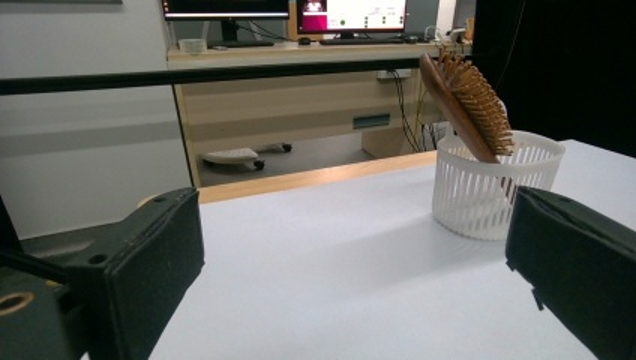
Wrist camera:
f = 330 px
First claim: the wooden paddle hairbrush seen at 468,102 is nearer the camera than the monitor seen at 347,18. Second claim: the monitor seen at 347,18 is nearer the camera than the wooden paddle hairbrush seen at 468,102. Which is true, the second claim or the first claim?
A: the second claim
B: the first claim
B
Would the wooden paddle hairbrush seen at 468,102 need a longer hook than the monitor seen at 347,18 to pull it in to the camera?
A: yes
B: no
B
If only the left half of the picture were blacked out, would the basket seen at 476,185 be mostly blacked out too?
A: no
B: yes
A
